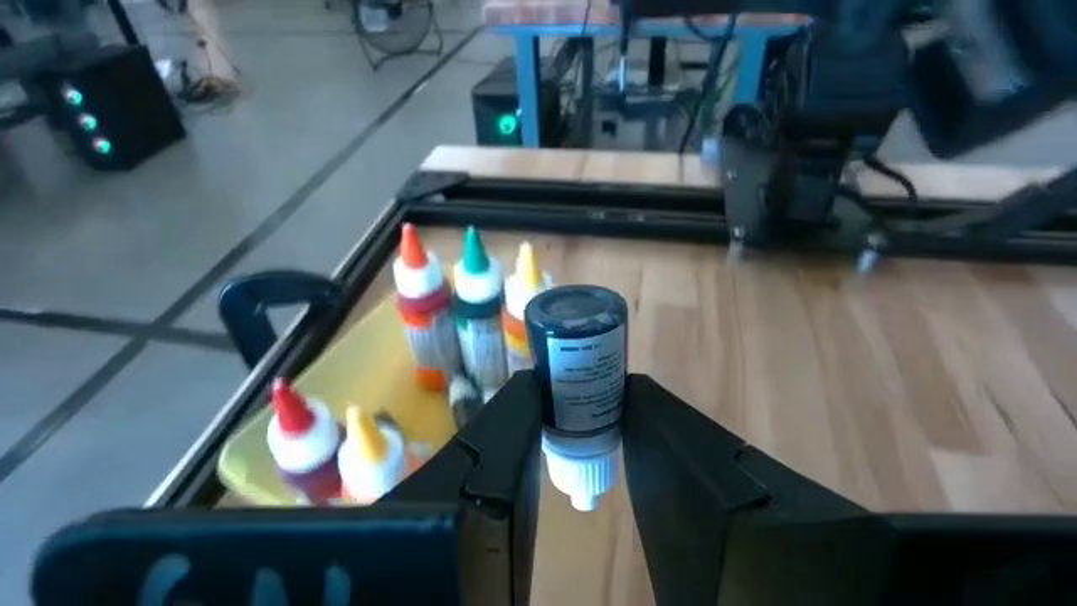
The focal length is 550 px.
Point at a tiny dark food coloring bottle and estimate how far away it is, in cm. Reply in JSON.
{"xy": [574, 313], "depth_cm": 9.7}
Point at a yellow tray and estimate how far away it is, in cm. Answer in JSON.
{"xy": [360, 376], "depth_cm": 34.2}
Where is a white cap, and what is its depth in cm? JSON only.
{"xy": [581, 457], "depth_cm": 10.3}
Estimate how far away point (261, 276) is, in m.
0.413
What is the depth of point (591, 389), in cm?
9.7
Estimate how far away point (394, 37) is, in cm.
441.0
